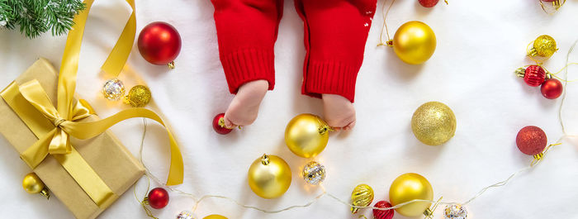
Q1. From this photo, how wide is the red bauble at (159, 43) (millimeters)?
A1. Approx. 59 millimeters.

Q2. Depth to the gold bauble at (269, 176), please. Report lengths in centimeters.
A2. Approx. 98.7 centimeters.

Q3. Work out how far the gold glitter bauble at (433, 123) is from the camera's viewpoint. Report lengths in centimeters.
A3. Approx. 99.2 centimeters.

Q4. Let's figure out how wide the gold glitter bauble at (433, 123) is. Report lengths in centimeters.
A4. Approx. 6.0 centimeters.

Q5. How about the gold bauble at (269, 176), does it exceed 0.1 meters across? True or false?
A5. False.

